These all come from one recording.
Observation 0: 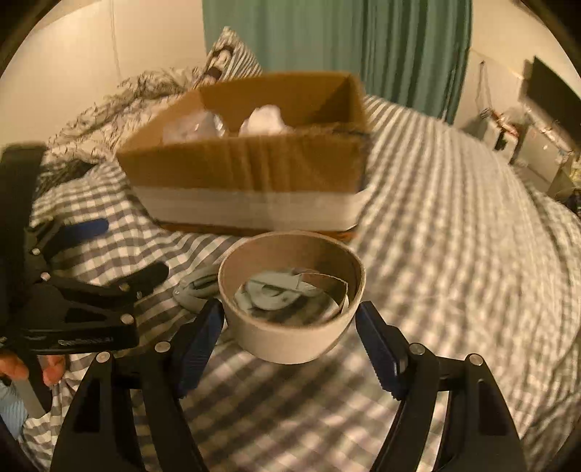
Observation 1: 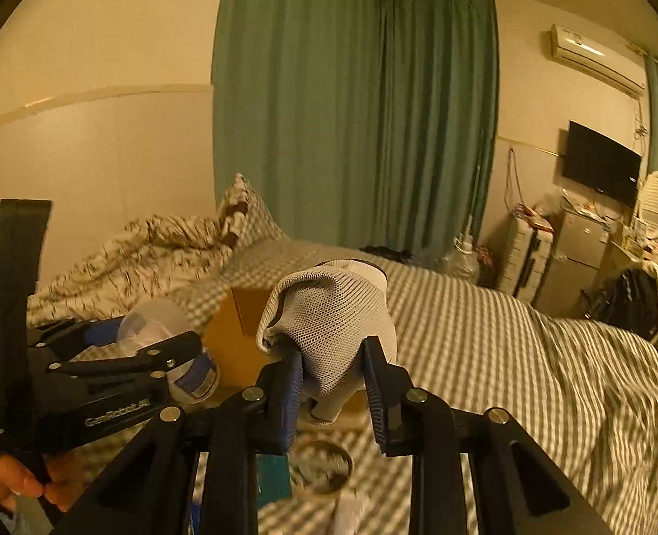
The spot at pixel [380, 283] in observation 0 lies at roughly 6.6 inches from the camera.
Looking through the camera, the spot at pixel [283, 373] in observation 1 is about 3.5 inches away.
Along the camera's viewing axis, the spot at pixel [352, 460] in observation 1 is 11.3 inches out.
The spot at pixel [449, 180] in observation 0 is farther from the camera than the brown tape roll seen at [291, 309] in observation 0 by 2.9 inches.
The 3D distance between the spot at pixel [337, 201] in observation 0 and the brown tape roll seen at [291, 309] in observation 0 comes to 3.4 inches.
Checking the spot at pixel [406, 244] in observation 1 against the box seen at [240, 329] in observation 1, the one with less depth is the box seen at [240, 329] in observation 1.
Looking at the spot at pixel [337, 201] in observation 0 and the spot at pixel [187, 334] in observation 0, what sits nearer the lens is the spot at pixel [187, 334] in observation 0.
